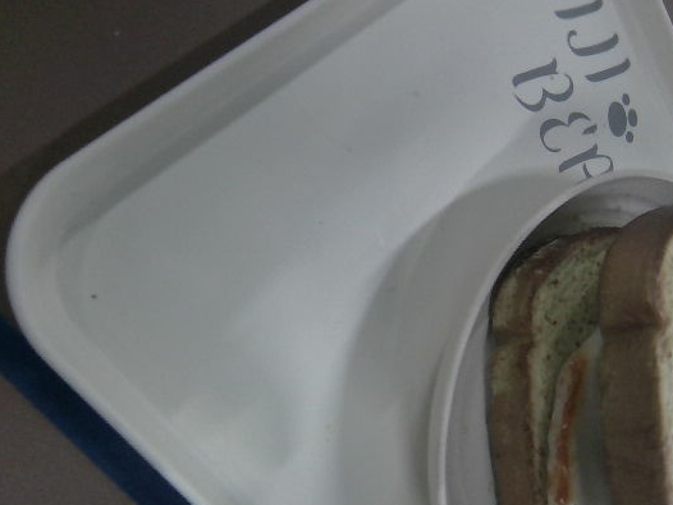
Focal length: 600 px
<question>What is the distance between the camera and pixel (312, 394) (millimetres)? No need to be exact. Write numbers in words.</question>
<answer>one hundred eighty-eight millimetres</answer>
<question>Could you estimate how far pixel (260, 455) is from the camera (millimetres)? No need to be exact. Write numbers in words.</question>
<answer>one hundred eighty-one millimetres</answer>
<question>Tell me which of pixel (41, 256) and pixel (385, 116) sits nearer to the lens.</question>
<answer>pixel (41, 256)</answer>
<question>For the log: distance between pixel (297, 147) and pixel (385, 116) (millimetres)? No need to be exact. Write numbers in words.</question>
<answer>thirty-four millimetres</answer>
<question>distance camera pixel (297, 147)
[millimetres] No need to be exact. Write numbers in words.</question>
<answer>one hundred eighty-five millimetres</answer>
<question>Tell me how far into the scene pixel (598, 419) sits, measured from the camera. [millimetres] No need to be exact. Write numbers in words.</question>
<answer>two hundred millimetres</answer>
